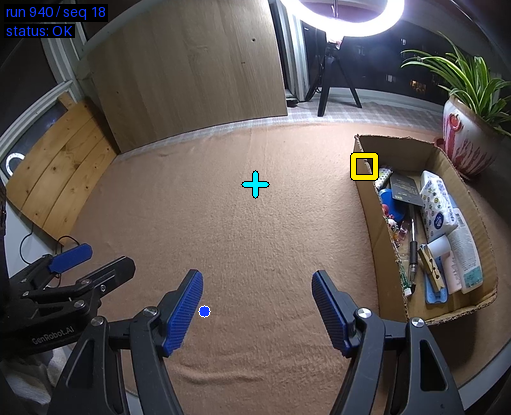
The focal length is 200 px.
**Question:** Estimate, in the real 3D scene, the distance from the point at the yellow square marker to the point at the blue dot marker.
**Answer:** 26.7 centimetres

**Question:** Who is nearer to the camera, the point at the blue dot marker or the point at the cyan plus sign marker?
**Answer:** the point at the blue dot marker

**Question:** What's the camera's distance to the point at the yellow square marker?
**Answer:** 21.8 centimetres

